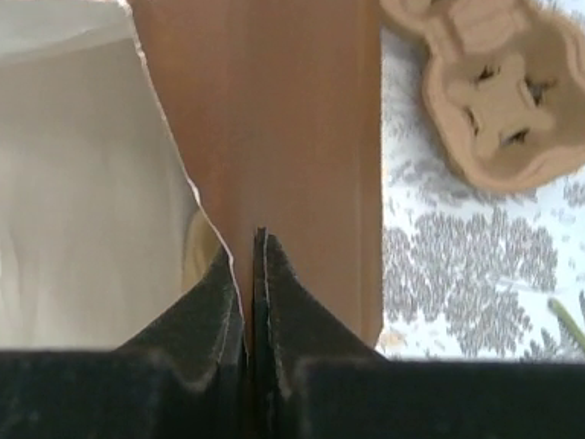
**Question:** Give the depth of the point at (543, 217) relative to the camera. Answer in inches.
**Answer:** 17.5 inches

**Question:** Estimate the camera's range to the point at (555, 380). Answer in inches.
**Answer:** 1.4 inches

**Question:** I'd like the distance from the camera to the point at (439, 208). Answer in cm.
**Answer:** 44.5 centimetres

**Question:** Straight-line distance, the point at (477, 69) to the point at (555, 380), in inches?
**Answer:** 15.4 inches

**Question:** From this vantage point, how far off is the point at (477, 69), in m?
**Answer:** 0.395 metres

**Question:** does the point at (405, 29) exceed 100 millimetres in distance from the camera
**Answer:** Yes

